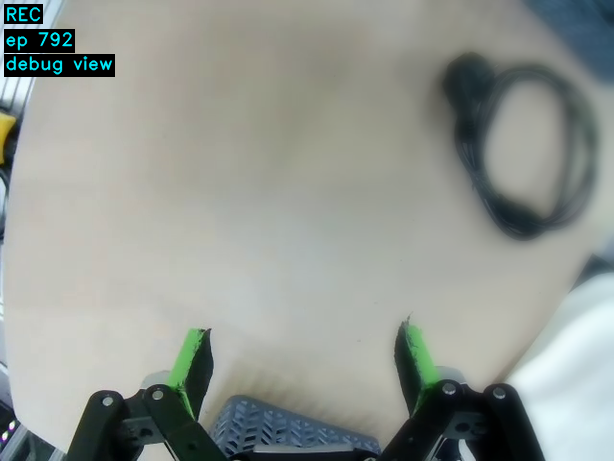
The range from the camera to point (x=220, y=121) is 25.4 cm.
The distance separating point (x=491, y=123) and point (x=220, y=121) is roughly 21.4 cm.
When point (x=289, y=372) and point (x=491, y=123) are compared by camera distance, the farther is point (x=289, y=372).
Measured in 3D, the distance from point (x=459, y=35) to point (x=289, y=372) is 34.9 cm.
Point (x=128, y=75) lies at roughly 23.8 cm from the camera.
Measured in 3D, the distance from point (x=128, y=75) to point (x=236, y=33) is 9.6 cm.
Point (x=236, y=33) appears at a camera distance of 23.2 cm.
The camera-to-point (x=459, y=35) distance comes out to 23.3 cm.
